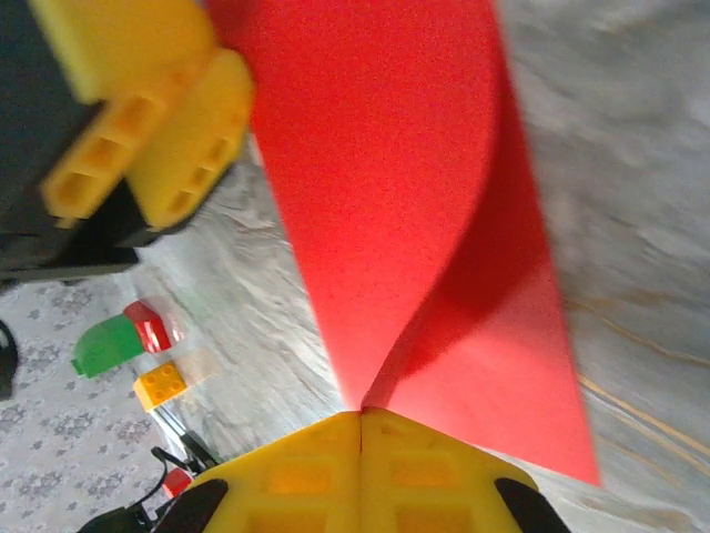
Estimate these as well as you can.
- depth of the paper seen at [387, 188]
a) 618 mm
b) 117 mm
c) 355 mm
d) 203 mm
- b) 117 mm
- Could you estimate how far the point at [326, 461] is from the camera?
a) 35 mm
b) 287 mm
c) 70 mm
d) 142 mm
- c) 70 mm
- Work out whether the point at [479, 92] or the point at [42, 418] is the more distant one.
a) the point at [42, 418]
b) the point at [479, 92]
- a) the point at [42, 418]
- How far does the point at [412, 264] lie from the point of view of this shot?
a) 121 mm
b) 54 mm
c) 81 mm
d) 36 mm
- a) 121 mm
- camera to the point at [99, 90] distance pls
a) 147 mm
b) 92 mm
- b) 92 mm
